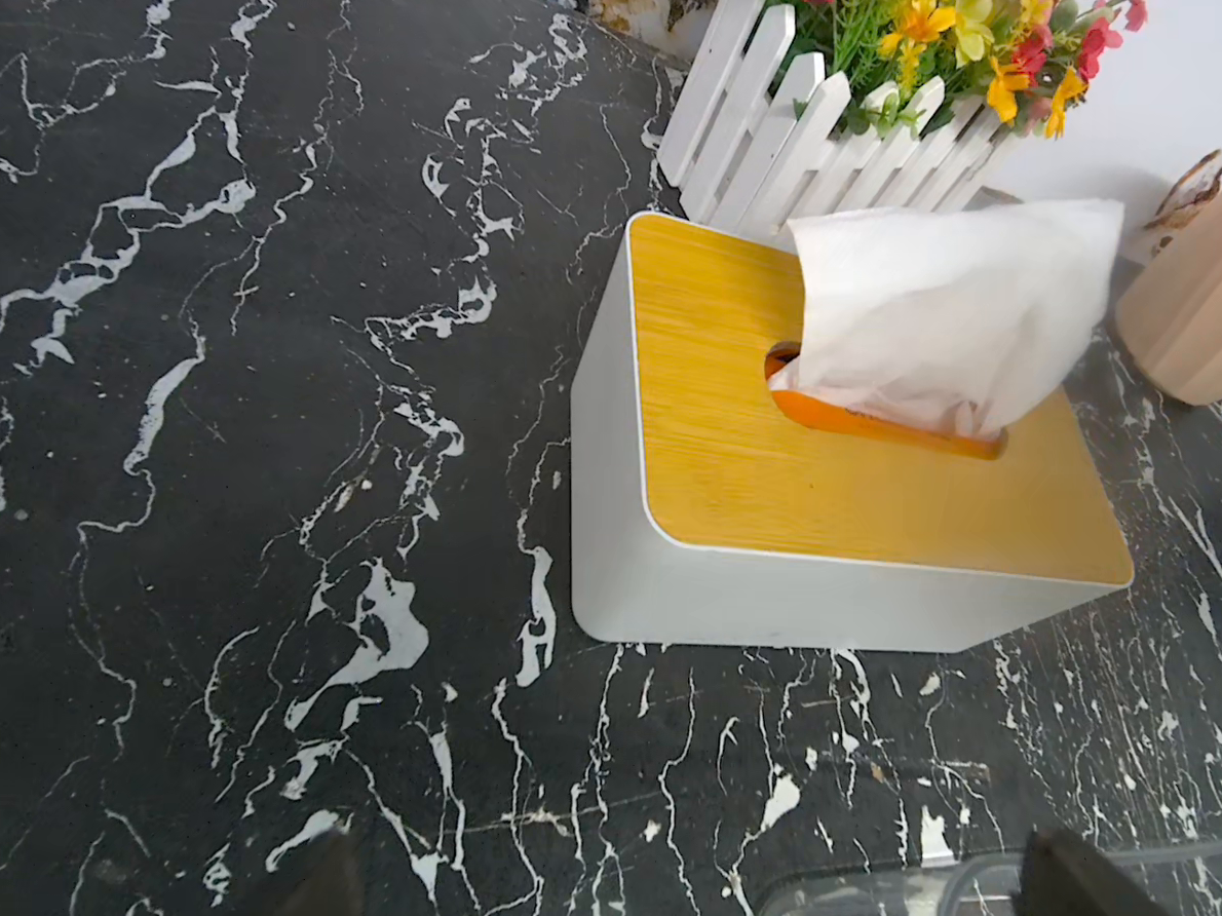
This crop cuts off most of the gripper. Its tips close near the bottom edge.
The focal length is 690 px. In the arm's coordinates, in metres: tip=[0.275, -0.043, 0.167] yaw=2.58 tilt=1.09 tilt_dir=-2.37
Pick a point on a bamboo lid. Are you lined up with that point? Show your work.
Bamboo lid: at (802, 484)
Where the gripper would land if it went straight down: (493, 912)
Error right in the picture ~ 0.064 m
Error up in the picture ~ 0.109 m
Picture right, in the arm's axes = (cos(yaw), sin(yaw)) = (cos(2.58), sin(2.58)) = (-0.846, 0.533)
Picture up, in the arm's axes = (-sin(yaw), cos(yaw)) = (-0.533, -0.846)
Move = error right * picture right + error up * picture up = 0.064 * (-0.846, 0.533) + 0.109 * (-0.533, -0.846) = (-0.112, -0.058) m
Goal = tip + move = (0.275, -0.043) + (-0.112, -0.058) = (0.163, -0.101) m
Length of the move = sqrt((-0.112)**2 + (-0.058)**2) = 0.126 m
Lined up (within 0.02 m)? 0.126 >= 0.02, so no
